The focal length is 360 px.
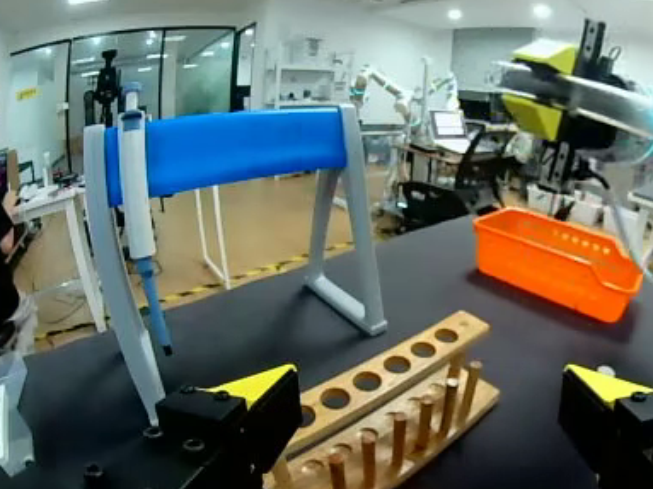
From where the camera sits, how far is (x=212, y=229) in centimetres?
303.6

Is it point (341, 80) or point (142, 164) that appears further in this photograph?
point (341, 80)

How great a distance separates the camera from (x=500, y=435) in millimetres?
281

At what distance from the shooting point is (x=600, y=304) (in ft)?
1.340

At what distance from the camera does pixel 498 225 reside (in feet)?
2.030

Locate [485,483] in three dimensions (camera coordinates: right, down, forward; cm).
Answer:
(11.8, 20.5, 23.6)

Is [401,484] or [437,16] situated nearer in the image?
[401,484]

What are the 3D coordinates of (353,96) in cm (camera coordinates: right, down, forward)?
(18.5, -127.8, 296.0)

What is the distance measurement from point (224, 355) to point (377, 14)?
5774mm

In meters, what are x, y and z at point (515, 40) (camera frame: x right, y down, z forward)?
(2.811, -3.353, 4.550)

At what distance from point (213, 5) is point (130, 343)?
5.795 metres

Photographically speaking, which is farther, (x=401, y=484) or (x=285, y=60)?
(x=285, y=60)

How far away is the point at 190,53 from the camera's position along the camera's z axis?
4.864 meters

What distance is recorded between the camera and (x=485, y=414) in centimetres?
30.7

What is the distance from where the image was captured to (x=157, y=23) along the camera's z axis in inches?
169.26

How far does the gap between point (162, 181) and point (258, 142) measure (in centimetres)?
10.4

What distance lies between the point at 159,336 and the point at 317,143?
25.3 cm

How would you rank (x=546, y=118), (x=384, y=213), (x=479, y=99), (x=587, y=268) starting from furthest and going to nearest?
(x=479, y=99)
(x=384, y=213)
(x=587, y=268)
(x=546, y=118)

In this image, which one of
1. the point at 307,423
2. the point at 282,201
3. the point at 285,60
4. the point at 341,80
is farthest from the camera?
the point at 341,80

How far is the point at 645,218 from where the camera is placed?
127.3 cm

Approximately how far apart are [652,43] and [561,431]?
5365 millimetres

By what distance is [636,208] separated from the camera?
8.784ft

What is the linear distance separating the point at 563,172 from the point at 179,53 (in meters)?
5.968
